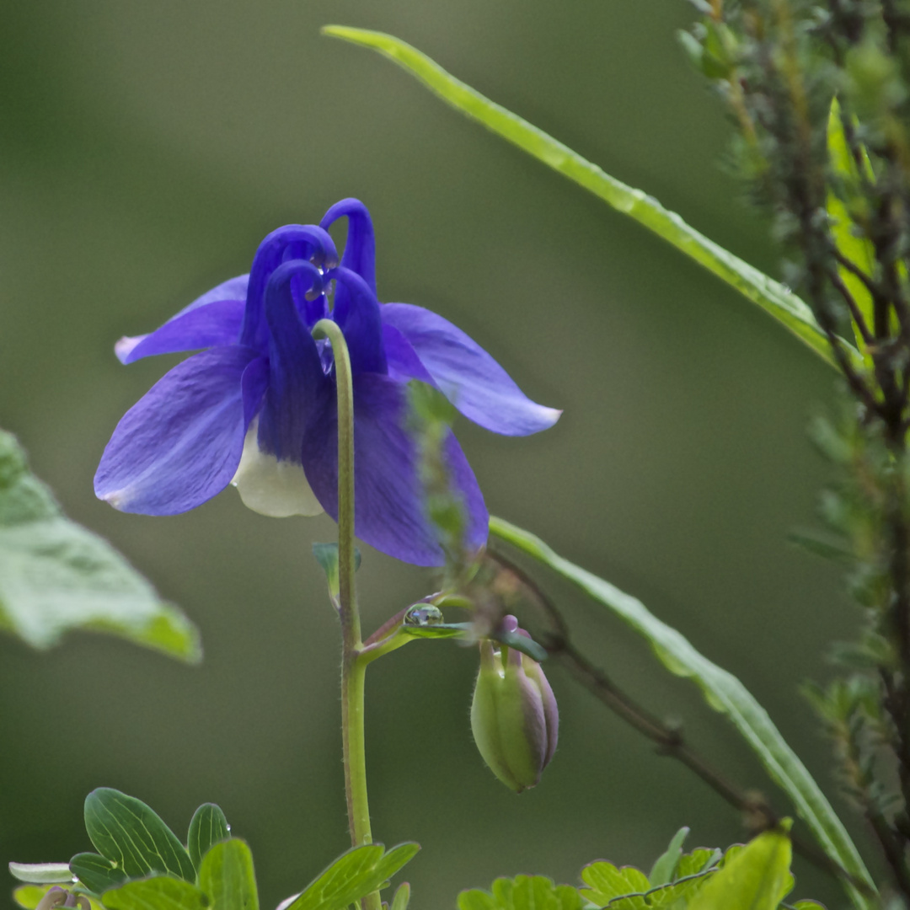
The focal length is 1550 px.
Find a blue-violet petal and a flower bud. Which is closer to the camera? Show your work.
Blue-violet petal: at (468, 372), depth ≈ 21.1 cm
Flower bud: at (514, 714), depth ≈ 18.8 cm
Comparison: 18.8 < 21.1
Answer: flower bud
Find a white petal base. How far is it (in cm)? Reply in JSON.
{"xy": [272, 482], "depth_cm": 20.1}
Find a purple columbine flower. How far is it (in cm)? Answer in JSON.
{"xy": [295, 396], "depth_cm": 19.8}
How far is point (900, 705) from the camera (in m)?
0.15
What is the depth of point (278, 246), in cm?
20.3
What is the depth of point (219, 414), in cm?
20.0
